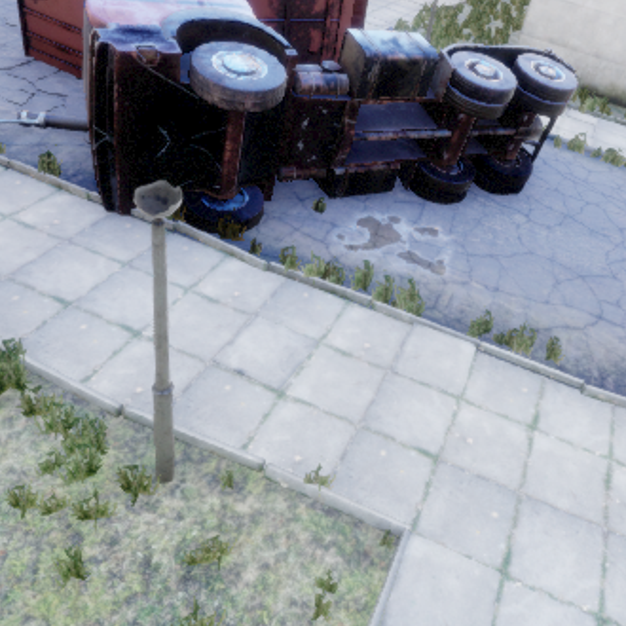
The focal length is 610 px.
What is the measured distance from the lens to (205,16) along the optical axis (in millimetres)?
8699

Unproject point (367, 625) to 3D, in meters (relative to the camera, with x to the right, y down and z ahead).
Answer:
(0.54, 2.75, 5.78)

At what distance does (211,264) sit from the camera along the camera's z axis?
9.37 m

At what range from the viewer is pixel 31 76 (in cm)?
1329

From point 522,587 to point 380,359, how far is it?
3.22m

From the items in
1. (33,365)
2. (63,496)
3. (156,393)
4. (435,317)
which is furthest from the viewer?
(435,317)

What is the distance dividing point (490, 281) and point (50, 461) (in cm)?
653

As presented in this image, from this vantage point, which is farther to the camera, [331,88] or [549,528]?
[331,88]

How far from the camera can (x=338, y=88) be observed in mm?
9330

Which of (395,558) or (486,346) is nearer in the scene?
(395,558)

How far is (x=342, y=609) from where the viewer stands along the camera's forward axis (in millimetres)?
5873

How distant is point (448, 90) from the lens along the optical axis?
994cm

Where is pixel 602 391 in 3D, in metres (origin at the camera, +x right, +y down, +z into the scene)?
(3.98, 1.09, 7.93)

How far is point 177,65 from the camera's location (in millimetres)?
8225

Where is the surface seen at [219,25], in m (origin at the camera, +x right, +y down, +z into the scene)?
(-1.34, -4.22, 8.87)

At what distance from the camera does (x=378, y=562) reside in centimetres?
620

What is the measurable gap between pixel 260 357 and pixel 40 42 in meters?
9.80

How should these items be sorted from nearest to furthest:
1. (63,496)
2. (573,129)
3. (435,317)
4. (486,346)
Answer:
(63,496) < (486,346) < (435,317) < (573,129)

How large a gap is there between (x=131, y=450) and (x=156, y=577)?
140 cm

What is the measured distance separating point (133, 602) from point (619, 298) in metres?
8.24

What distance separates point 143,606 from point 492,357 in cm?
503

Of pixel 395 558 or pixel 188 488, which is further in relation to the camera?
pixel 188 488

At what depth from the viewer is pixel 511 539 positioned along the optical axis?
21.1ft
